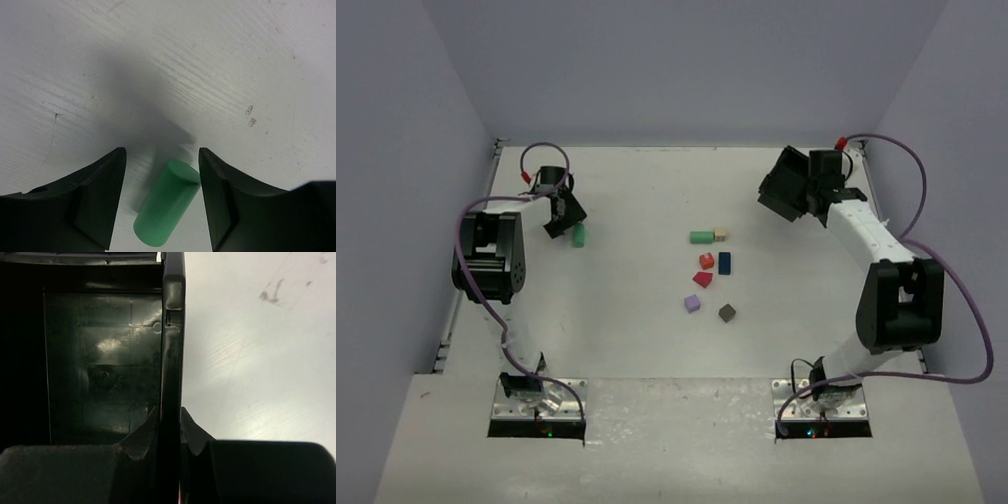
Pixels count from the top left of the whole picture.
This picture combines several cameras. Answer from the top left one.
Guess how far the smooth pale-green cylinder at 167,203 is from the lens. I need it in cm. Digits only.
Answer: 14.0
